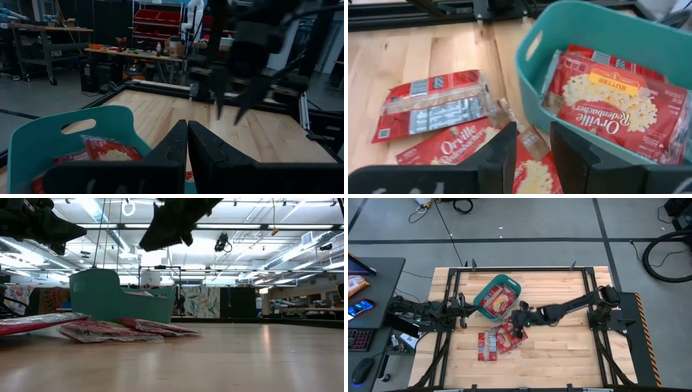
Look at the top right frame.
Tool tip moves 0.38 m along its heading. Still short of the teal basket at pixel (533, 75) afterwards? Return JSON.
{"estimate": false}
